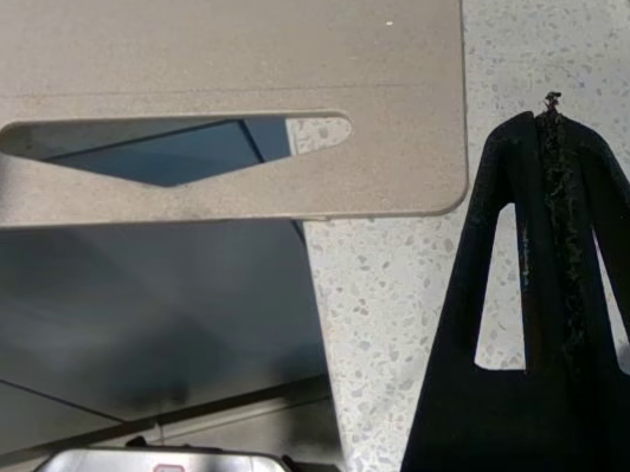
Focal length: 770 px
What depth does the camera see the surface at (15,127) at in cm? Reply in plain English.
Looks like 36.4 centimetres.
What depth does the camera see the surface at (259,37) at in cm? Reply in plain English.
Looks like 35.8 centimetres.
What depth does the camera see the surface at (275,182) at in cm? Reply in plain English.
Looks like 32.8 centimetres.
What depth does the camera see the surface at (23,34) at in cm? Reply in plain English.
Looks like 38.1 centimetres.
